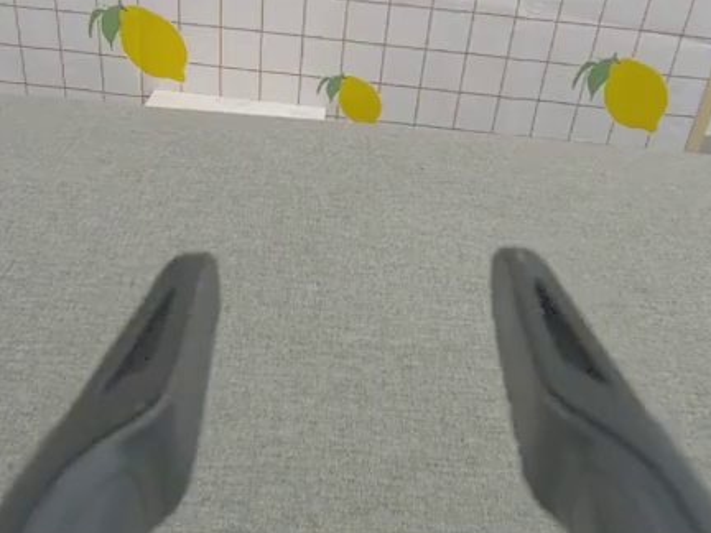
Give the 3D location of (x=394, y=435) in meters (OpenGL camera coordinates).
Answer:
(0.012, -0.055, -0.268)

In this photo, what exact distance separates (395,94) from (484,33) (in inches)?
5.06

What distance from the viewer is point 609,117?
39.27 inches

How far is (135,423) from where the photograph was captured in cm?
7.7

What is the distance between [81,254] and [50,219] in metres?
0.033

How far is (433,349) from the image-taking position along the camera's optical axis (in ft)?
0.993

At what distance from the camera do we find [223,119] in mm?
474

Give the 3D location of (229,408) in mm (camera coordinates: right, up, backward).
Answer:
(-43, -47, -270)

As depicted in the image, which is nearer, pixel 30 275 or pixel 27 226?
pixel 30 275

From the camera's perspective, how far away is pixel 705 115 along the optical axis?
0.995 m

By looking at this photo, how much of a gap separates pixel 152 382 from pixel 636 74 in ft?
3.229

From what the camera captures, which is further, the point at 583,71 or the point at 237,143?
the point at 583,71

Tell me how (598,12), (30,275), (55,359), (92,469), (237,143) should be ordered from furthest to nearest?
(598,12) → (237,143) → (30,275) → (55,359) → (92,469)

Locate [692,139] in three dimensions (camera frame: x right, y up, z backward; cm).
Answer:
(41.7, 16.0, -100.0)

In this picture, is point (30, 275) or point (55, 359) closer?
point (55, 359)

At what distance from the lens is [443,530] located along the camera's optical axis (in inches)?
9.54

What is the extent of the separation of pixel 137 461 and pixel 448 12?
0.911 metres

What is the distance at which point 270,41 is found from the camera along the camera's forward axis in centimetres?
94.7

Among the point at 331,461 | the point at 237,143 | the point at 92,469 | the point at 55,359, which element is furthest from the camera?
the point at 237,143

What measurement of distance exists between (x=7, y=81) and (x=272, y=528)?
2.982 feet

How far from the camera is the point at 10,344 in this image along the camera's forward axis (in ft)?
0.939

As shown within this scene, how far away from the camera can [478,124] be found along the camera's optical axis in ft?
3.237

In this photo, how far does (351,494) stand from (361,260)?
120mm
